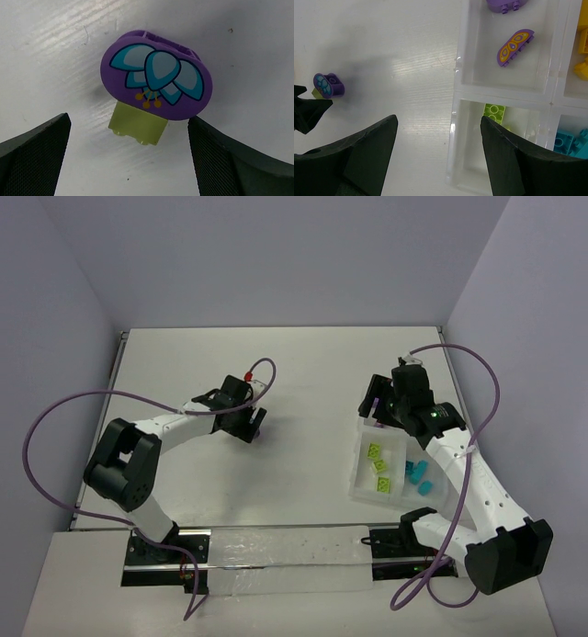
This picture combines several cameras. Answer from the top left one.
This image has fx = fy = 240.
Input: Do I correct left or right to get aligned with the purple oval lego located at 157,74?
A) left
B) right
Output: B
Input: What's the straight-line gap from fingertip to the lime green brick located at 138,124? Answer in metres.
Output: 0.009 m
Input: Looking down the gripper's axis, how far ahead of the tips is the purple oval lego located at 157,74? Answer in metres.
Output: 0.009 m
